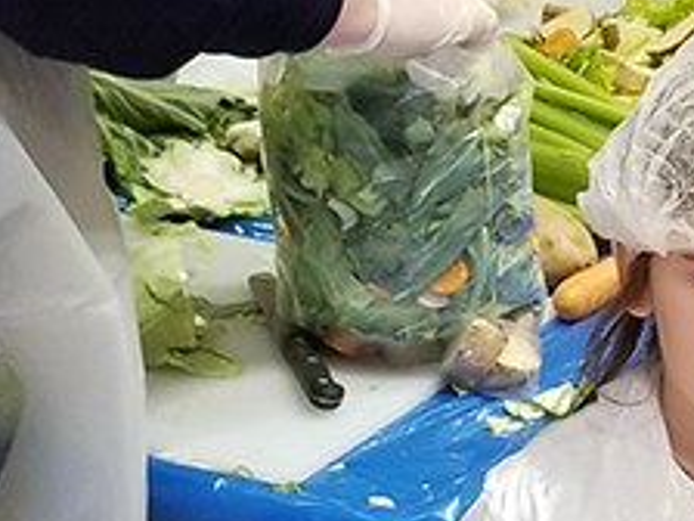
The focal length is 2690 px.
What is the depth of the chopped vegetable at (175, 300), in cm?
206.2
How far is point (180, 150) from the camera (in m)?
2.396
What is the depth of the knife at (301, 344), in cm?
201.8
